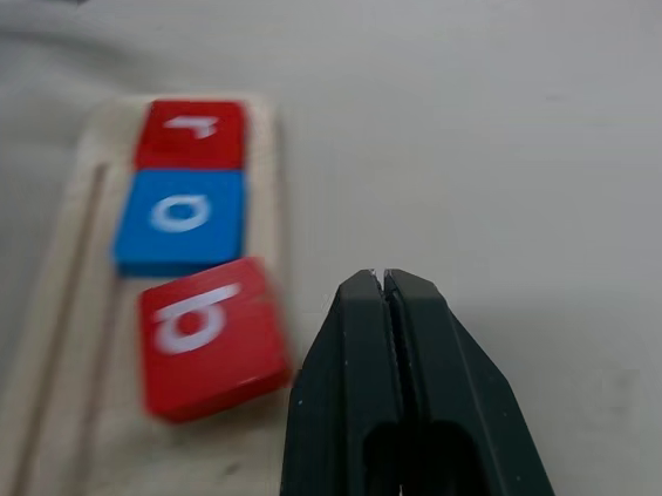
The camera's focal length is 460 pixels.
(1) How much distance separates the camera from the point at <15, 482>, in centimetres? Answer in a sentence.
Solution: Measured from the camera, the point at <15, 482> is 9.3 cm away.
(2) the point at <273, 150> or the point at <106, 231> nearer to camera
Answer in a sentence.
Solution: Between the point at <273, 150> and the point at <106, 231>, the one more in the foreground is the point at <106, 231>.
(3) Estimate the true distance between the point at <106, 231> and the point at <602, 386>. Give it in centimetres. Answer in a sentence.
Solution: From the point at <106, 231> to the point at <602, 386> it is 13.3 cm.
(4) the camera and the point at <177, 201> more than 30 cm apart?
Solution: No.
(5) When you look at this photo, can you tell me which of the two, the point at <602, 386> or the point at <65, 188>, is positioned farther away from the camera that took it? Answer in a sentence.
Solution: Looking at the point at <602, 386> and the point at <65, 188>, the one further back is the point at <65, 188>.
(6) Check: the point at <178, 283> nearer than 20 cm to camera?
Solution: Yes.
